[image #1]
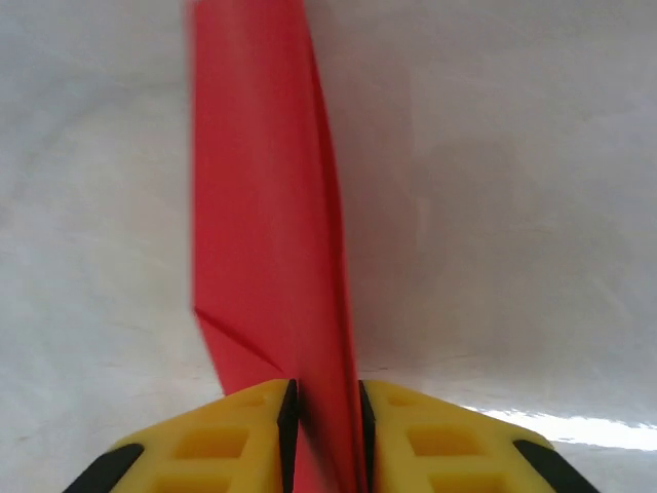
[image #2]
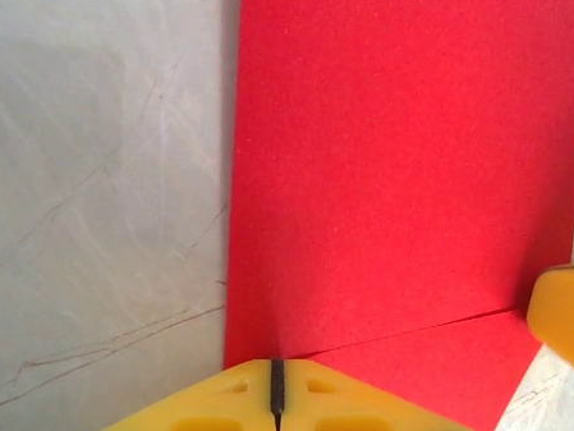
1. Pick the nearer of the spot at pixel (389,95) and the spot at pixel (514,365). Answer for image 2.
The spot at pixel (389,95) is closer.
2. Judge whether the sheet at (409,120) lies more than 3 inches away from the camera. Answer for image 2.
yes
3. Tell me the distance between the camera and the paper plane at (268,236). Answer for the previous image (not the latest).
About 4.9 inches.
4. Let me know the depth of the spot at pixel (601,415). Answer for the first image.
It's 4.1 inches away.
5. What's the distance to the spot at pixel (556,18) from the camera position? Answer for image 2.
The spot at pixel (556,18) sits about 4.5 inches away.
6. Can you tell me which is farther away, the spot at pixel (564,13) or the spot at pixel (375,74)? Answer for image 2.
I think the spot at pixel (564,13).
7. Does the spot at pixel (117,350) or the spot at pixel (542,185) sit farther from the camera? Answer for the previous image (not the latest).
That would be the spot at pixel (117,350).
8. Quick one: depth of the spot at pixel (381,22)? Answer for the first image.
4.2 inches.
